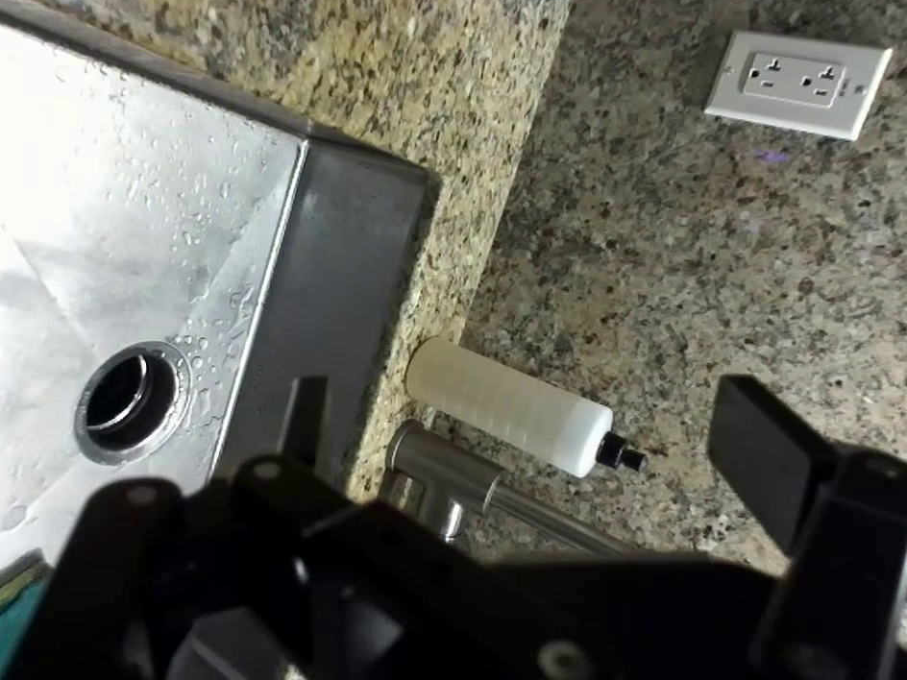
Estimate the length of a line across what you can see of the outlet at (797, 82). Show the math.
Physical size ~ 6.9 cm
Opposite edges: (789, 128), (805, 39)
Size in pixels = sqrt((805 - 789)**2 + (128 - 39)**2) = 90 px
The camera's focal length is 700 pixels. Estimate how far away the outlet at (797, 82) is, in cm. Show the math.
Depth = focal length * physical size / size in pixels = 700 * 6.9 / 90 = 53.7 cm
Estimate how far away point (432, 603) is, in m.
0.080
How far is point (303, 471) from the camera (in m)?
0.116
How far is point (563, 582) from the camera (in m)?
0.092
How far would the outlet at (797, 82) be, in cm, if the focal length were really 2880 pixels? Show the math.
Depth = focal length * physical size / size in pixels = 2880 * 6.9 / 90 = 220.8 cm
